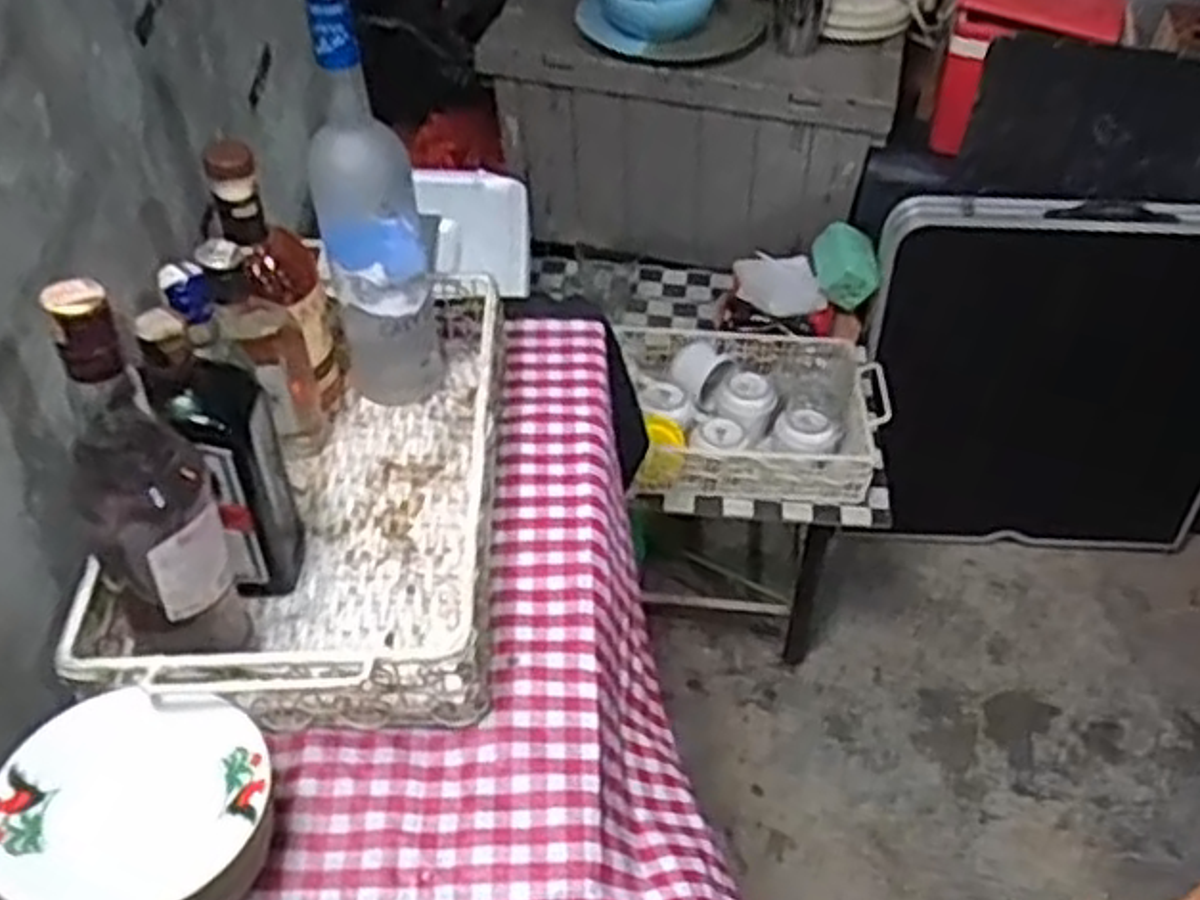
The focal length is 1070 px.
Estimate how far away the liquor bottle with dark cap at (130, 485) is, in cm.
61.8
